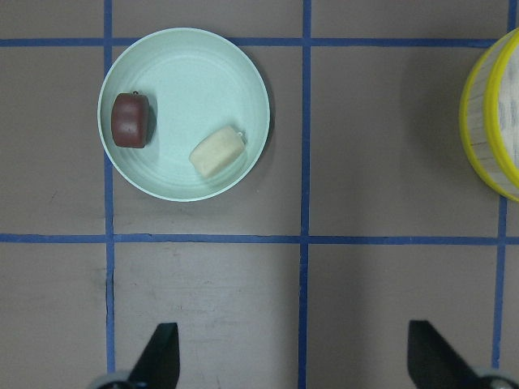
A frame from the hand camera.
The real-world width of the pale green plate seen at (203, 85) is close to 20 cm.
